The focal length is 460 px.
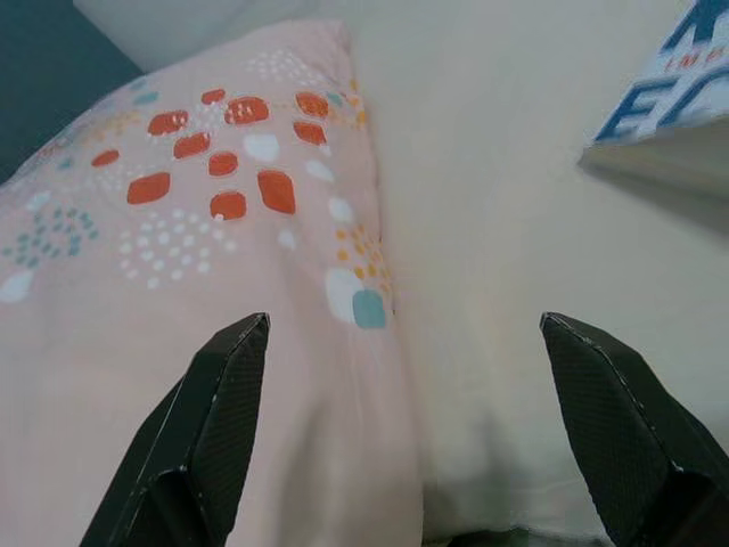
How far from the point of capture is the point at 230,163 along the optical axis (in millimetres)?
295

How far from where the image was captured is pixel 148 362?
0.199 m

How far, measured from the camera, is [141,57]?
89.3 centimetres

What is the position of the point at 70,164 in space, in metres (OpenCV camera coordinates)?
(-0.223, -0.075, 0.345)

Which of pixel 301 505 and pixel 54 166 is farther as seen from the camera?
pixel 54 166

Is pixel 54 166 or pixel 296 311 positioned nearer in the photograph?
pixel 296 311

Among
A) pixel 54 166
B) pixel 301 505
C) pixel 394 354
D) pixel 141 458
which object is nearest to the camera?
pixel 141 458

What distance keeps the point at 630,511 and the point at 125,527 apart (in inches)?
3.01

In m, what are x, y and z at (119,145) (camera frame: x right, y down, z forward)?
(-0.187, -0.090, 0.347)

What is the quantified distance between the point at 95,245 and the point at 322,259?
13.3cm

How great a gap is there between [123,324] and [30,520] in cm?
8.1

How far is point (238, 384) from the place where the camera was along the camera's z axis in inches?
3.49

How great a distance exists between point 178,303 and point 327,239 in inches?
3.63

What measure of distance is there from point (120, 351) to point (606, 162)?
0.255 meters

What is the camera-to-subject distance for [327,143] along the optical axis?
348 millimetres

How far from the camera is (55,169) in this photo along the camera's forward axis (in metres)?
0.346

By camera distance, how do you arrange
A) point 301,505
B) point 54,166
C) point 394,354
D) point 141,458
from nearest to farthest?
point 141,458 → point 301,505 → point 394,354 → point 54,166

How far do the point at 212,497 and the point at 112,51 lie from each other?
999 mm

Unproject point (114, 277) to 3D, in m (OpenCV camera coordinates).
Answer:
(-0.131, 0.007, 0.239)

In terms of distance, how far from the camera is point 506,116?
30.2 cm

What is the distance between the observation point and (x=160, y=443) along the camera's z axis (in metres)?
0.070

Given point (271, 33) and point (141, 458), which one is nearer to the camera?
point (141, 458)

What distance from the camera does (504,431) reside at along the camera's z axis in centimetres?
20.4
